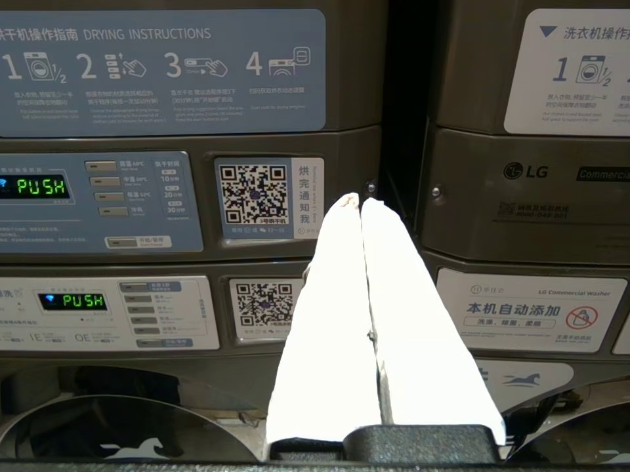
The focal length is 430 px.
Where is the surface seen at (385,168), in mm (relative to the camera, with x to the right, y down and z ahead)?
(73, -70, 448)

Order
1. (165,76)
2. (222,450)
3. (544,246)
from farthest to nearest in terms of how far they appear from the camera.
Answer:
(222,450), (544,246), (165,76)

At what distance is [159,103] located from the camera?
0.361m

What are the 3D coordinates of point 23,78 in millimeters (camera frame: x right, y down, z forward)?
(-236, -127, 351)

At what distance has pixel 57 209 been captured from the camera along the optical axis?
0.411 meters

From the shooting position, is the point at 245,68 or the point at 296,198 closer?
the point at 245,68

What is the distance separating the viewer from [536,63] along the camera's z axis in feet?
1.122

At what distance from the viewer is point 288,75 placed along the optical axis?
357 mm

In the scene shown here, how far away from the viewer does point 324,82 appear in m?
0.363

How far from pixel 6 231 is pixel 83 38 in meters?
0.213

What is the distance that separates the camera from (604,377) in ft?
1.650

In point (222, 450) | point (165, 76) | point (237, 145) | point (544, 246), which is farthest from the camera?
point (222, 450)

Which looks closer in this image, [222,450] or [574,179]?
[574,179]

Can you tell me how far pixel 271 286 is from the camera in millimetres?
466

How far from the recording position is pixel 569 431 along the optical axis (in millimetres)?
580

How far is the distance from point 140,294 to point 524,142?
407mm

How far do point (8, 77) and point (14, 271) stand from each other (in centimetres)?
20.7

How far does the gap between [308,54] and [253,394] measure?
0.417 meters

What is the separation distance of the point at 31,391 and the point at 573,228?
2.254 feet

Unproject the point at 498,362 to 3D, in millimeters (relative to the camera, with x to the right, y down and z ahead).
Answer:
(218, 151, 504)

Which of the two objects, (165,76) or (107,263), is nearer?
(165,76)

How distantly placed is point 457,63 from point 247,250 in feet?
0.855

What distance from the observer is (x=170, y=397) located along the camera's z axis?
0.573 metres
